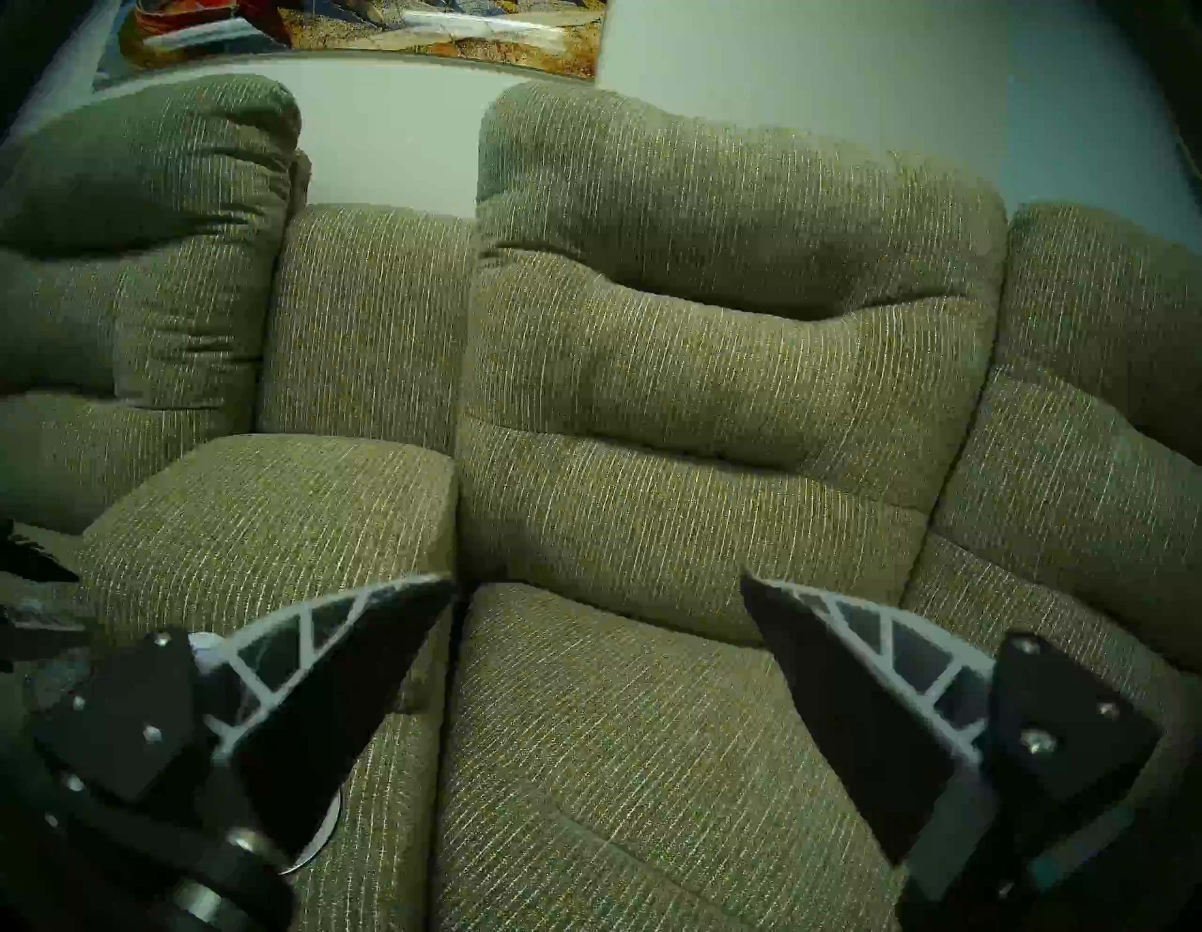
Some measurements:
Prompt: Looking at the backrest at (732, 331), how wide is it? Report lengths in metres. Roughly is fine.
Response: It's about 0.63 m across.

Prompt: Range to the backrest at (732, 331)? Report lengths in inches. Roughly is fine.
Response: The camera is 21 in from the backrest at (732, 331).

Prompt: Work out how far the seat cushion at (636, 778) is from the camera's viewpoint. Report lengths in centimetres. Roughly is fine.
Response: Close to 34 cm.

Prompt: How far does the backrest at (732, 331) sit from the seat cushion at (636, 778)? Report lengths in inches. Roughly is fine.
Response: I'd say 19 in.

